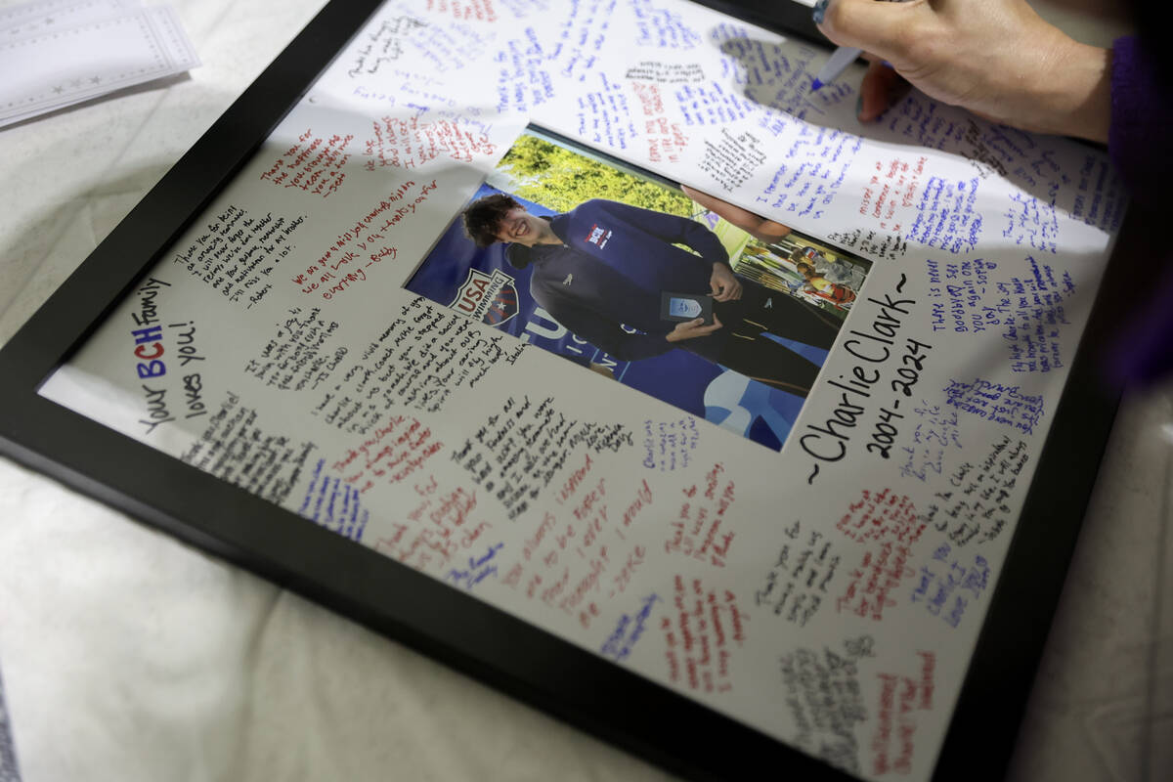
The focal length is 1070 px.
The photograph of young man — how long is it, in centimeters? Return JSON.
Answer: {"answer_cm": 22.5}
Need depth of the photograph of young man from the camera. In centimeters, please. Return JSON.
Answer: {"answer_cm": 62.7}
